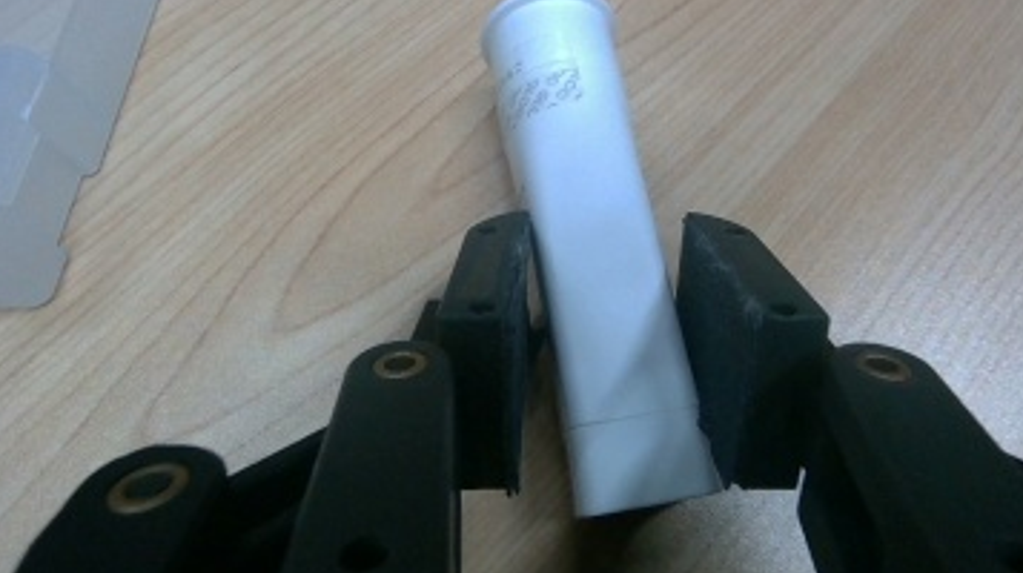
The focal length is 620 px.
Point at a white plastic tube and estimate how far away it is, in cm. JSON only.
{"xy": [628, 405], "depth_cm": 8.4}
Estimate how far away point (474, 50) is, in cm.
14.1
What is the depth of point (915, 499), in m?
0.05
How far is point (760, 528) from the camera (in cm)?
10.0
